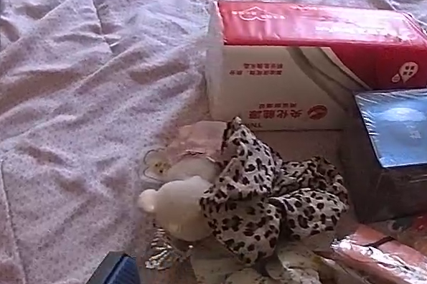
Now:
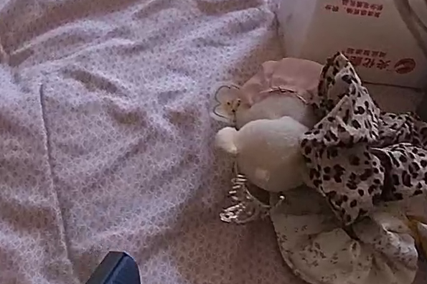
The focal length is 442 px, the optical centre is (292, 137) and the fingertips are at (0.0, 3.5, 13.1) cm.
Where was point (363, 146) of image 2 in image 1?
[256, 198]
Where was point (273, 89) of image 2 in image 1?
[186, 152]
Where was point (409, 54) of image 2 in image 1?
[319, 101]
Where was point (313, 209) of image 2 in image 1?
[227, 253]
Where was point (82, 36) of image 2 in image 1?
[34, 113]
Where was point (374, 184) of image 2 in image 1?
[270, 229]
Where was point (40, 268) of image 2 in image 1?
out of view
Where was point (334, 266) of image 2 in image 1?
out of view
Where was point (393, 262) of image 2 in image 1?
out of view
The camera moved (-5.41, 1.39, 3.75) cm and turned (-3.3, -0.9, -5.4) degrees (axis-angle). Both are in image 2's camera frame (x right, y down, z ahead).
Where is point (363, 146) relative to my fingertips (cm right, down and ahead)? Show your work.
In image 1: (256, 198)
Lens distortion: small
With the camera's turn undone = (256, 198) rotated by (3.3, 0.9, 5.4) degrees = (259, 169)
Parallax in x = 259 − 363 = -104 px
Pixels from centre = 259 − 292 = -33 px
Depth = (focal length × move right − pixels from centre × move ahead) ÷ parallax = (442 × (-5.41) − (-33) × 3.75) ÷ (-104) = (-2391.22 − (-123.75)) ÷ (-104) = -2267.47 ÷ (-104) = 21.8 cm
Right of the camera = (x − centre x) × depth ÷ focal length = (363 − 292) × 21.8 ÷ 442 = 3.5 cm
Down from the camera = (y − centre y) × depth ÷ focal length = (146 − 137) × 21.8 ÷ 442 = 0.4 cm
Offset = (right, down, depth) − fingertips = (3.5, 0.4, 21.8) − (0.0, 3.5, 13.1) = (3.5, -3.1, 8.7) cm
Would the fingertips close on that exact spot? no
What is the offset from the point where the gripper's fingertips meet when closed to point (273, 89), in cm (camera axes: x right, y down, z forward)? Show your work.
In image 1: (186, 152)
Lens distortion: small
With the camera's turn undone = (186, 152) rotated by (3.3, 0.9, 5.4) degrees = (194, 117)
Parallax in x = 194 − 273 = -79 px
Pixels from centre = 194 − 292 = -98 px
Depth = (focal length × move right − pixels from centre × move ahead) ÷ parallax = (442 × (-5.41) − (-98) × 3.75) ÷ (-79) = (-2391.22 − (-367.5)) ÷ (-79) = -2023.72 ÷ (-79) = 25.6 cm
Right of the camera = (x − centre x) × depth ÷ focal length = (273 − 292) × 25.6 ÷ 442 = -1.1 cm
Down from the camera = (y − centre y) × depth ÷ focal length = (89 − 137) × 25.6 ÷ 442 = -2.8 cm
Offset = (right, down, depth) − fingertips = (-1.1, -2.8, 25.6) − (0.0, 3.5, 13.1) = (-1.1, -6.3, 12.5) cm
Would the fingertips close on that exact spot? no
